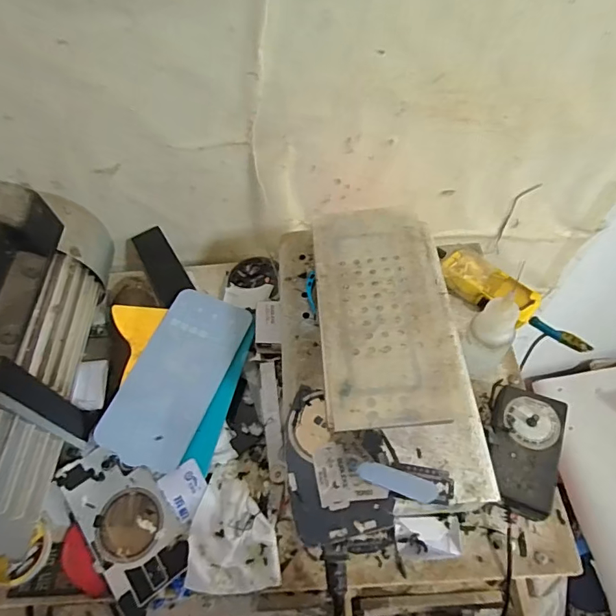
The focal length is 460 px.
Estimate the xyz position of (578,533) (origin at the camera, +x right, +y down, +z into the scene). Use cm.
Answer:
(47.5, 39.7, 81.6)

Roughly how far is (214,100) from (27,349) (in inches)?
10.34

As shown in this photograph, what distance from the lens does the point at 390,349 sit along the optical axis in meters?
0.294

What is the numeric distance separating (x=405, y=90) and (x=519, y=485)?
1.115 ft

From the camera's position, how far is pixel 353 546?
0.353 meters

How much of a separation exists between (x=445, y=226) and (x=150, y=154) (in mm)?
340

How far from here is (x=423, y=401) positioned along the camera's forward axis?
27.4 cm

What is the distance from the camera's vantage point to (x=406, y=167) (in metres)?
0.482

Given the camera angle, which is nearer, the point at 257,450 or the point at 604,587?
the point at 257,450

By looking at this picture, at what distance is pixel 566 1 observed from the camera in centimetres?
36.0

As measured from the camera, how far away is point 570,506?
838mm

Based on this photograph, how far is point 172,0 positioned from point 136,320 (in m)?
0.266

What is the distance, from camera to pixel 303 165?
48.1cm

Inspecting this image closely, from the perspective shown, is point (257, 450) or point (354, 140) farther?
point (354, 140)

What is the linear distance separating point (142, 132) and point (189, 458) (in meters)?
0.304

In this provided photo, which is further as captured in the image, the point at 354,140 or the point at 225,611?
the point at 225,611

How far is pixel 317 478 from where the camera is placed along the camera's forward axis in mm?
305

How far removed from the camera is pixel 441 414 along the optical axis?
0.888 ft

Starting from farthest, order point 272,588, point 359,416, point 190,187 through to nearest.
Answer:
point 190,187, point 272,588, point 359,416

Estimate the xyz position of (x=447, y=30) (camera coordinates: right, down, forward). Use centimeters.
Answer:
(11.3, -22.6, 37.7)

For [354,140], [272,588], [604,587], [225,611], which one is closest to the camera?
[272,588]

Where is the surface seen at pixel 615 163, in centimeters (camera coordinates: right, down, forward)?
(32.5, -15.3, 49.1)

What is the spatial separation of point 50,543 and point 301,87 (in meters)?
0.436
